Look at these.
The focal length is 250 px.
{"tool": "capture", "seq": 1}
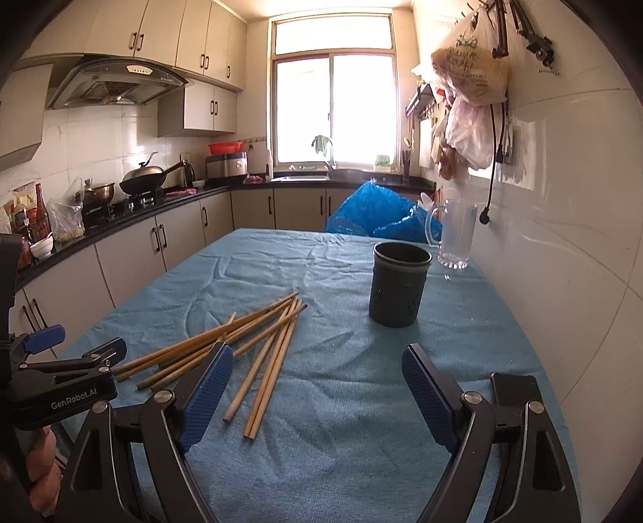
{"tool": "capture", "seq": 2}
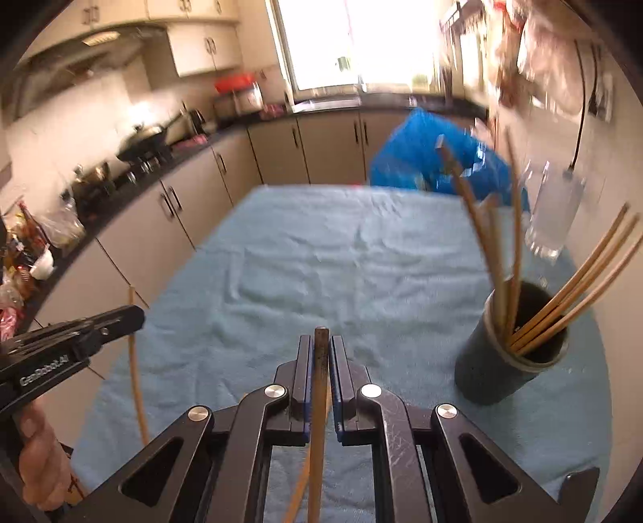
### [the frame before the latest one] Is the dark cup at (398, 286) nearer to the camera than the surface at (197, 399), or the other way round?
surface at (197, 399)

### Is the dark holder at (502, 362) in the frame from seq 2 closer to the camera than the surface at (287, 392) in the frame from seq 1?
Yes

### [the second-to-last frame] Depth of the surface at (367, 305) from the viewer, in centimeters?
38.1

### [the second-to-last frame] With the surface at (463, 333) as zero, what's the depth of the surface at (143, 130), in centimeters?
91.4

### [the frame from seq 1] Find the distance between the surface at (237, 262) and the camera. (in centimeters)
52.6

